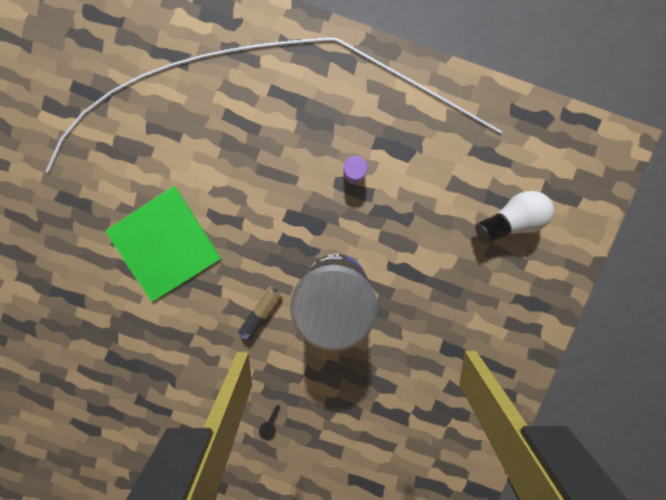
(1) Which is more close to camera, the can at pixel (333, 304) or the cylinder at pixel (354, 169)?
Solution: The can
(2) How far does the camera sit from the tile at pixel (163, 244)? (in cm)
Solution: Roughly 35.6 centimetres
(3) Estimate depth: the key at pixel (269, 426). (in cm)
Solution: Roughly 37.1 centimetres
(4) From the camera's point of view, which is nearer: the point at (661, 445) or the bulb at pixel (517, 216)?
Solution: The bulb at pixel (517, 216)
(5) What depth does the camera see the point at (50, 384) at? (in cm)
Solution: Roughly 38.0 centimetres
